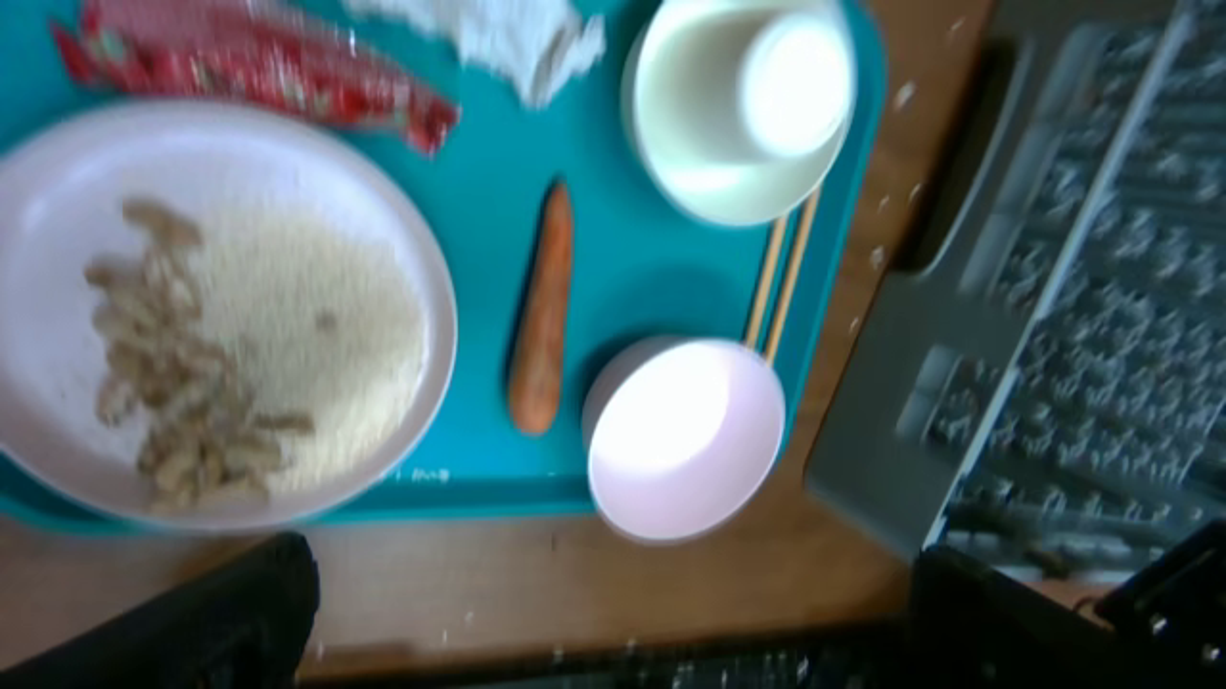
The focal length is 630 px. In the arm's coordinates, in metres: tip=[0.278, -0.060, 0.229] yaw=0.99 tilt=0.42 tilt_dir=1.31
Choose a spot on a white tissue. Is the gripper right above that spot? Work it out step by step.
White tissue: pixel (525, 37)
Where the gripper would land: (427, 271)
Gap right in the image ≈ 0.049 m
Gap up in the image ≈ 0.103 m
Image right, in the arm's axes = (cos(yaw), sin(yaw)) = (cos(0.99), sin(0.99)) = (0.549, 0.836)
Image up, in the arm's axes = (-sin(yaw), cos(yaw)) = (-0.836, 0.549)
Move = gap right × image right + gap up × image up = 0.049 × (0.549, 0.836) + 0.103 × (-0.836, 0.549) = (-0.059, 0.098) m
Target = tip + move = (0.278, -0.060) + (-0.059, 0.098) = (0.219, 0.038) m
Distance to move = √((-0.059)² + 0.098²) = 0.114 m
Lined up (within 0.02 m)? 0.114 ≥ 0.02, so no
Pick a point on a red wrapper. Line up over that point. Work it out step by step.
Red wrapper: pixel (249, 50)
Where the gripper would land: (427, 271)
Gap right in the image ≈ -0.060 m
Gap up in the image ≈ 0.093 m
Image right, in the arm's axes = (cos(yaw), sin(yaw)) = (cos(0.99), sin(0.99)) = (0.549, 0.836)
Image up, in the arm's axes = (-sin(yaw), cos(yaw)) = (-0.836, 0.549)
Move = gap right × image right + gap up × image up = -0.060 × (0.549, 0.836) + 0.093 × (-0.836, 0.549) = (-0.111, 0.001) m
Target = tip + move = (0.278, -0.060) + (-0.111, 0.001) = (0.167, -0.059) m
Distance to move = √((-0.111)² + 0.001²) = 0.111 m
Lined up to begin with (within 0.02 m)? 0.111 ≥ 0.02, so no
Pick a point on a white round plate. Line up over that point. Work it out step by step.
White round plate: pixel (730, 192)
Where the gripper would land: (427, 271)
Gap right in the image ≈ 0.140 m
Gap up in the image ≈ 0.036 m
Image right, in the arm's axes = (cos(yaw), sin(yaw)) = (cos(0.99), sin(0.99)) = (0.549, 0.836)
Image up, in the arm's axes = (-sin(yaw), cos(yaw)) = (-0.836, 0.549)
Move = gap right × image right + gap up × image up = 0.140 × (0.549, 0.836) + 0.036 × (-0.836, 0.549) = (0.047, 0.137) m
Target = tip + move = (0.278, -0.060) + (0.047, 0.137) = (0.325, 0.077) m
Distance to move = √(0.047² + 0.137²) = 0.145 m
Lined up to begin with (within 0.02 m)? 0.145 ≥ 0.02, so no
